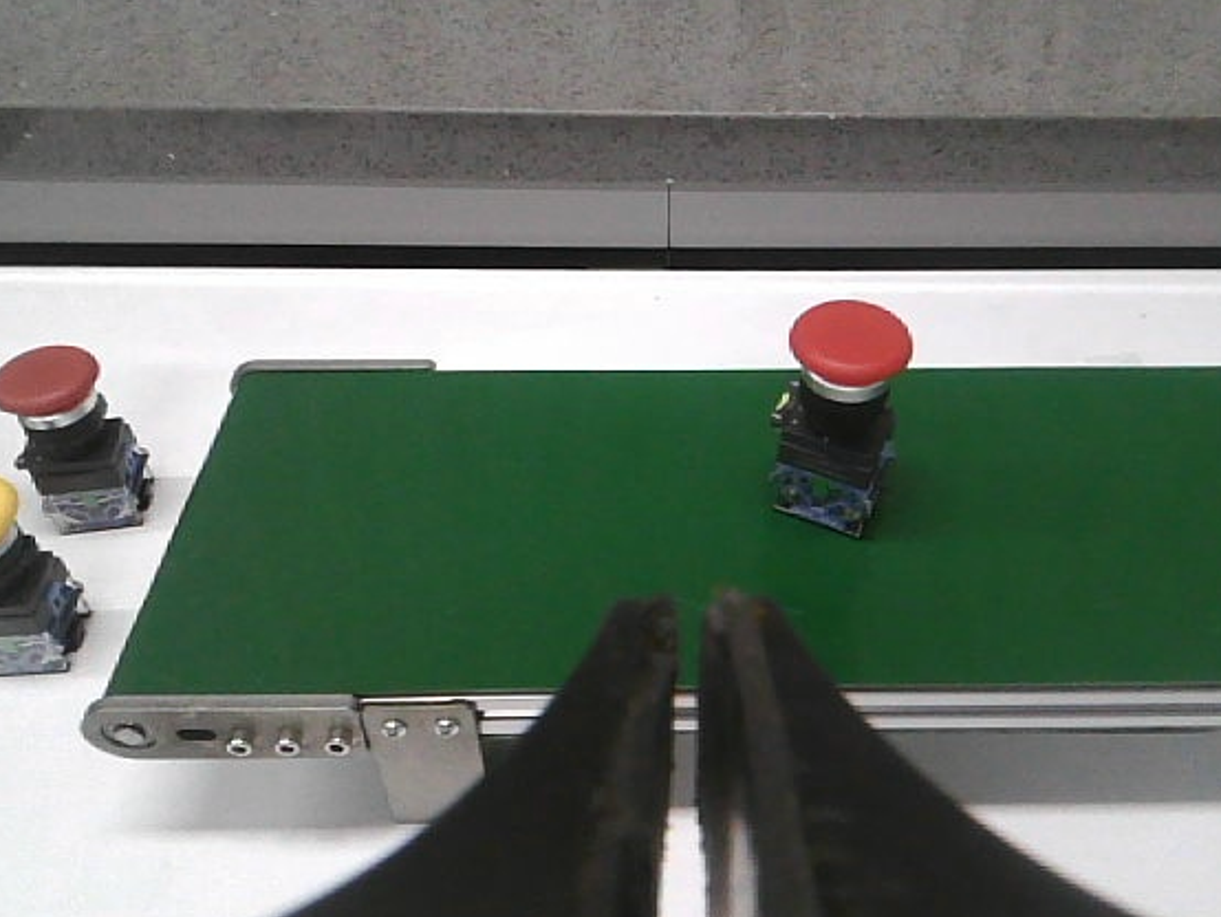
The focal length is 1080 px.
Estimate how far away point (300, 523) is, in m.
0.356
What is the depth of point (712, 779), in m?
0.106
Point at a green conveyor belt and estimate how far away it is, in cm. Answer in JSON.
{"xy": [391, 534], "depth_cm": 35.4}
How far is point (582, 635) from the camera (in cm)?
32.9
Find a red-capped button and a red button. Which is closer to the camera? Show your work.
Red-capped button: at (49, 380), depth ≈ 41.0 cm
Red button: at (851, 342), depth ≈ 34.1 cm
Depths: 34.1 < 41.0
Answer: red button
